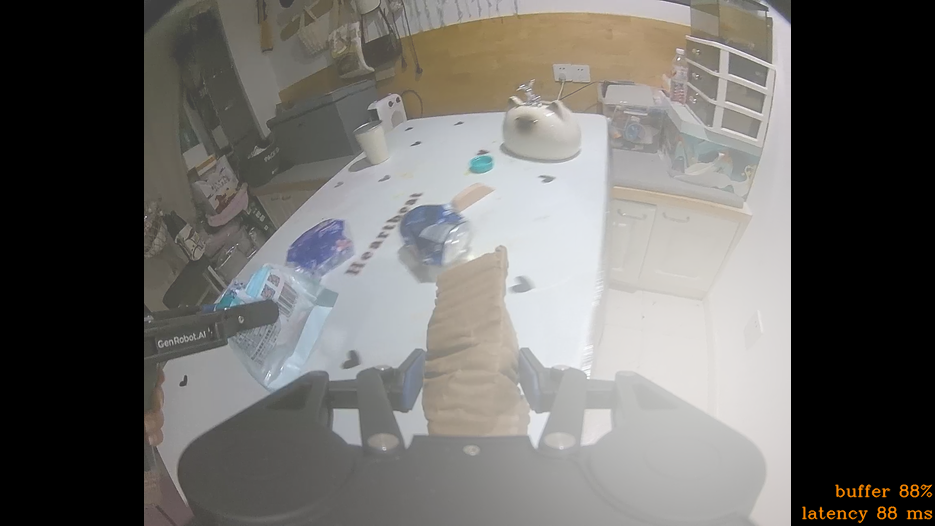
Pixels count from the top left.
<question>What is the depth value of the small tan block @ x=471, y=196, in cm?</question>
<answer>~50.5 centimetres.</answer>
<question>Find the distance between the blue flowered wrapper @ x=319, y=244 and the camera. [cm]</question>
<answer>~42.2 centimetres.</answer>
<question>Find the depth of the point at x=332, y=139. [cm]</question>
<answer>~142.8 centimetres.</answer>
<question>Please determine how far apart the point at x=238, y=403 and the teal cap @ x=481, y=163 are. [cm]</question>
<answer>~62.7 centimetres.</answer>
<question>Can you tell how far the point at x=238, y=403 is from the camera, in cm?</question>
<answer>~31.2 centimetres.</answer>
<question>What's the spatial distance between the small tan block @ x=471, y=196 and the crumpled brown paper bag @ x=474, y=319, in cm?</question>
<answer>~41.1 centimetres.</answer>
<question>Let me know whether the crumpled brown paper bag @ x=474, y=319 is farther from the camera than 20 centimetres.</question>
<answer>No.</answer>
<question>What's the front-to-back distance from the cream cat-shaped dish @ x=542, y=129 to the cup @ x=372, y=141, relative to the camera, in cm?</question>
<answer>~15.9 centimetres.</answer>
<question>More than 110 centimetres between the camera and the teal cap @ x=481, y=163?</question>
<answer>No.</answer>
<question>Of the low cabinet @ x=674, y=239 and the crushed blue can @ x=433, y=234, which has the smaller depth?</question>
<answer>The crushed blue can.</answer>
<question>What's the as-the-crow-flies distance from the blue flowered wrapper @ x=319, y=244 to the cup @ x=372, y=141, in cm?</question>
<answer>~40.0 centimetres.</answer>
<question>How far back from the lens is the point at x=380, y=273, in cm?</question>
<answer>~43.4 centimetres.</answer>
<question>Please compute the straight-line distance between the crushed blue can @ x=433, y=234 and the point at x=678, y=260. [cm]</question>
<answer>~105.5 centimetres.</answer>
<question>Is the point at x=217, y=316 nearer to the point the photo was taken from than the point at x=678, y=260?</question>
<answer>Yes.</answer>
